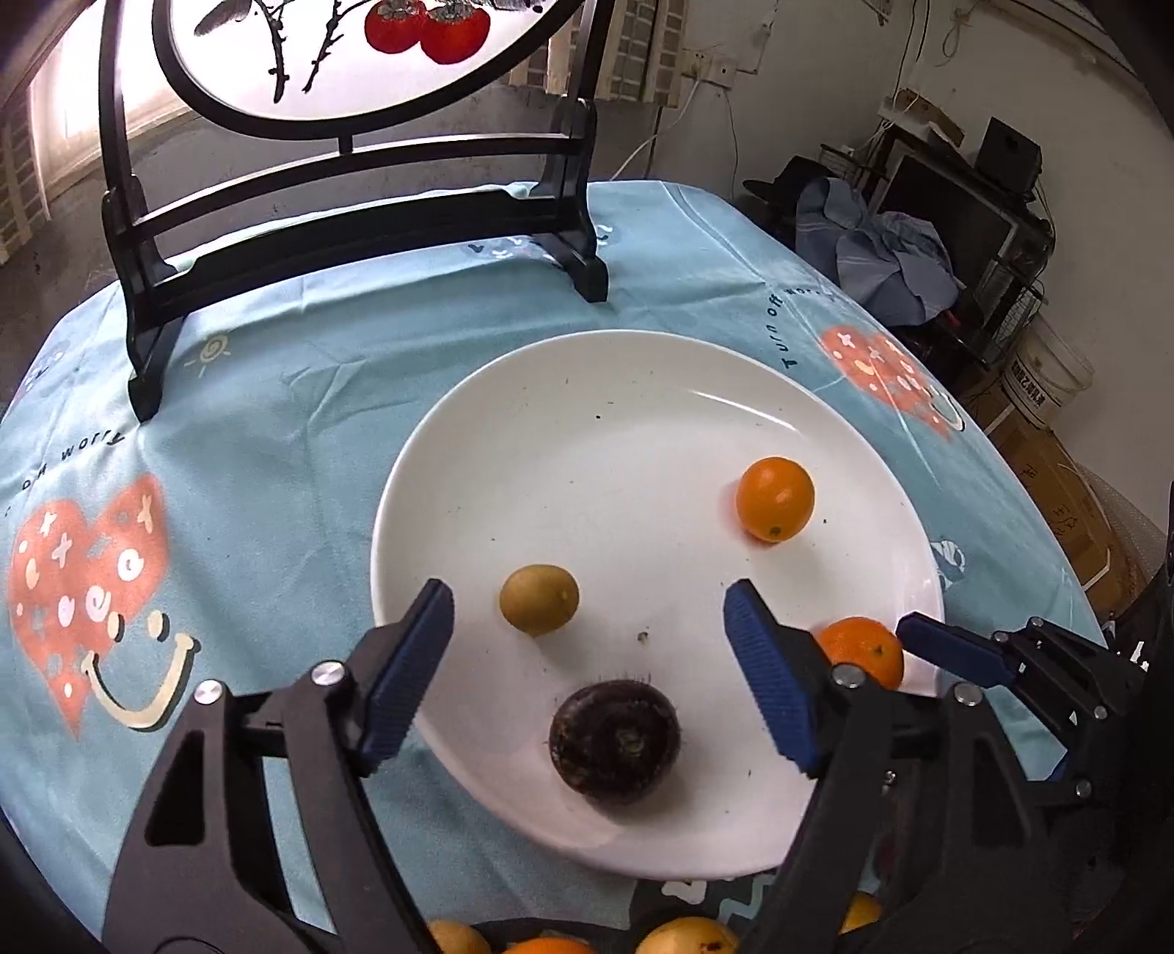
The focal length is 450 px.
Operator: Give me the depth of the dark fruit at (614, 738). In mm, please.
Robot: 119 millimeters
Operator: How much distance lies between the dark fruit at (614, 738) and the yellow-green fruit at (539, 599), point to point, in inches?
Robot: 2.0 inches
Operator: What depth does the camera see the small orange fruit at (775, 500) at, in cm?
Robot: 18.5 centimeters
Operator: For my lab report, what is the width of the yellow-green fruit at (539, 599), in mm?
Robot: 28 millimeters
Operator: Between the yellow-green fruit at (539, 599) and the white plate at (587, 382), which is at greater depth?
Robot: the white plate
